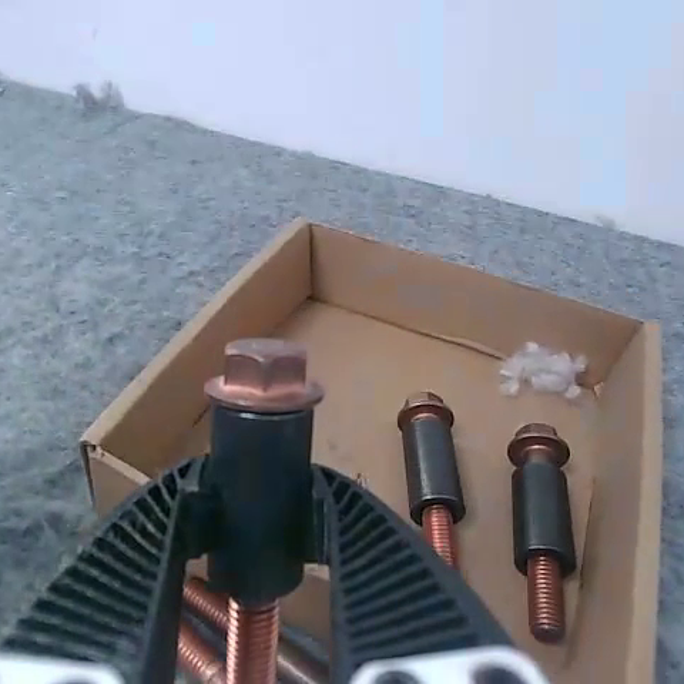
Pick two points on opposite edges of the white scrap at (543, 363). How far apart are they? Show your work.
Actual span ≈ 1.8 cm
Edges: (542, 391), (544, 348)
Span in the image = √((544 − 542)² + (391 − 348)²) = 43 px
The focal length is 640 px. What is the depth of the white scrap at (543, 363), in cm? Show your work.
Distance from the camera = focal length × actual span / span in the image = 640 × 1.8 / 43 = 26.8 cm
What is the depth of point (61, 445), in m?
0.24
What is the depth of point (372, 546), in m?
0.10
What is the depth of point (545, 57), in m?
0.36
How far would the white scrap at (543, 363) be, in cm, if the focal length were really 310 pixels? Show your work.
Distance from the camera = focal length × actual span / span in the image = 310 × 1.8 / 43 = 13.0 cm
